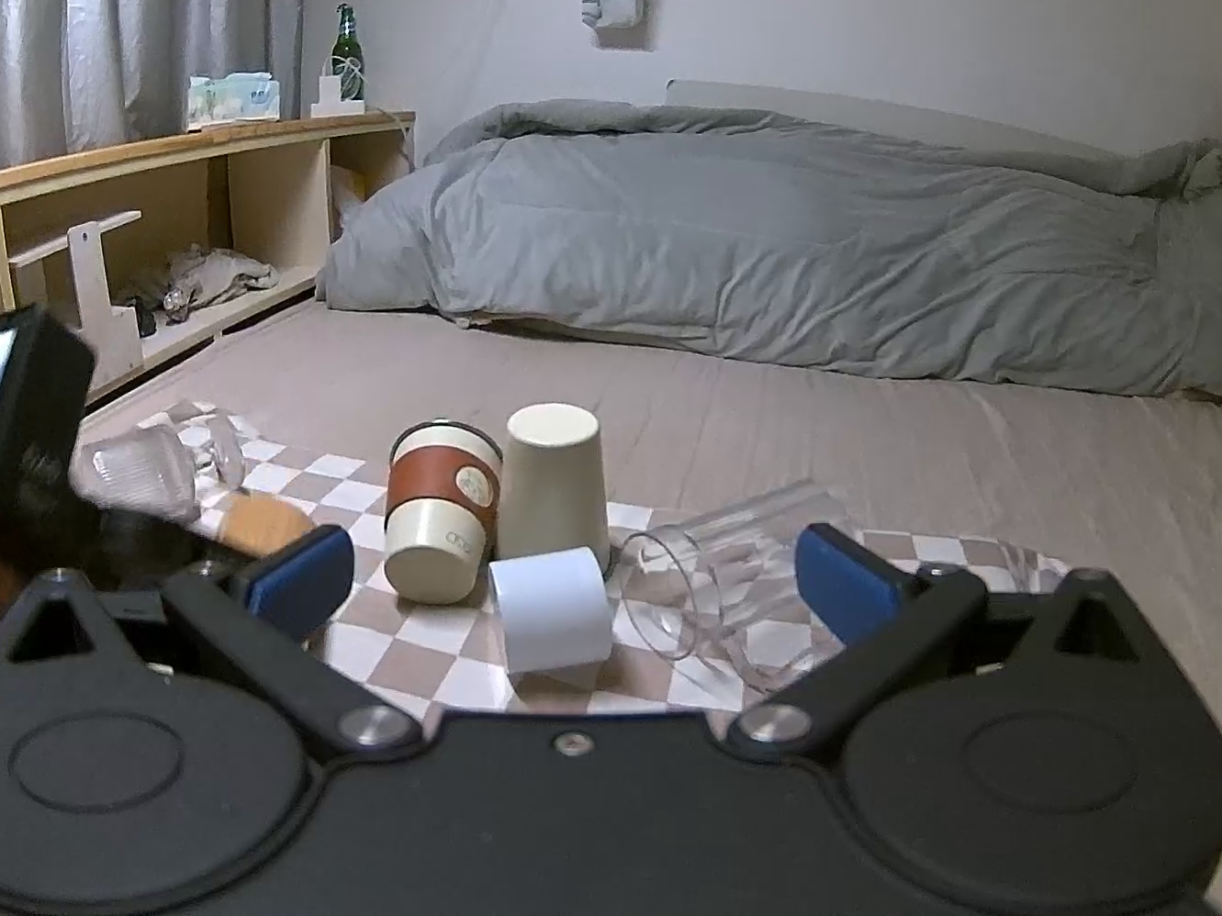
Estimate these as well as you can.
The camera sees the white cup at a depth of 325 mm.
To grasp the white cup, the gripper must open about 55 mm.
